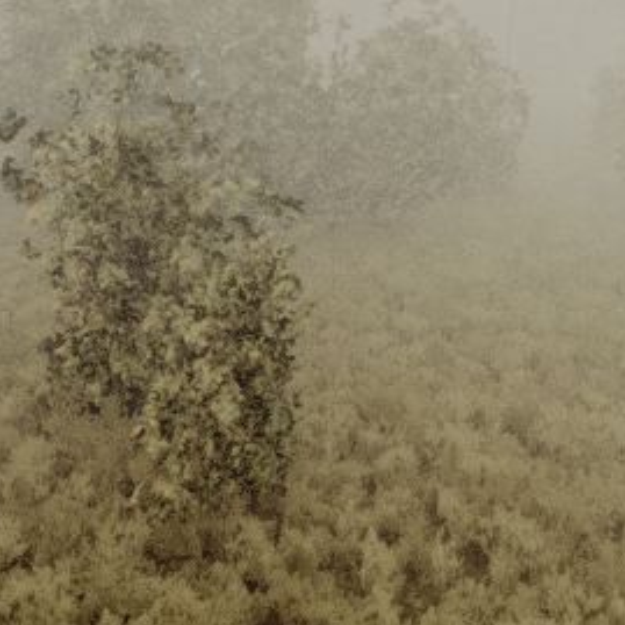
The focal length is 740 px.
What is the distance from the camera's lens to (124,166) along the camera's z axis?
7.61m

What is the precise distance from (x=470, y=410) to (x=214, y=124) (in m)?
6.62

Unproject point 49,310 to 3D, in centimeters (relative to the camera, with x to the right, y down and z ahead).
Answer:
(-410, -18, 1257)

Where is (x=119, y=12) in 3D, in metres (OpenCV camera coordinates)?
(-3.88, -6.05, 14.45)

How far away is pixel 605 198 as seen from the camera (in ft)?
65.7

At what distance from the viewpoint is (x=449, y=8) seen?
1696cm

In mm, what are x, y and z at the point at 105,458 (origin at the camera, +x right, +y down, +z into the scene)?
(-2089, 1391, 8513)

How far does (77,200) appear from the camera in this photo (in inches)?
305

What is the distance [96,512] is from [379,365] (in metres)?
3.85

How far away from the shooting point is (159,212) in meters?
8.32

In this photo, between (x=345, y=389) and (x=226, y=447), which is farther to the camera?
(x=345, y=389)

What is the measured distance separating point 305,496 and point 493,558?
6.20 feet

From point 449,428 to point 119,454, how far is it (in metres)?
3.58

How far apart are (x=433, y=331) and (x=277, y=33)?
8734 mm

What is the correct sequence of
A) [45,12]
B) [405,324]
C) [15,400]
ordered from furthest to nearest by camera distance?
[45,12] > [405,324] > [15,400]

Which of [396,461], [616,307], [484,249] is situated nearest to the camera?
[396,461]

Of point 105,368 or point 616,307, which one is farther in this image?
point 616,307

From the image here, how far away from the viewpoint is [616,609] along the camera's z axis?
265 inches

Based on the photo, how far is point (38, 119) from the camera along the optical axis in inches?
724

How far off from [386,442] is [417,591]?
2060mm

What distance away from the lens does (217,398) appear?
6652 mm

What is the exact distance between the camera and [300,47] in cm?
1694

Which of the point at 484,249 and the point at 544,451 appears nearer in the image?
the point at 544,451
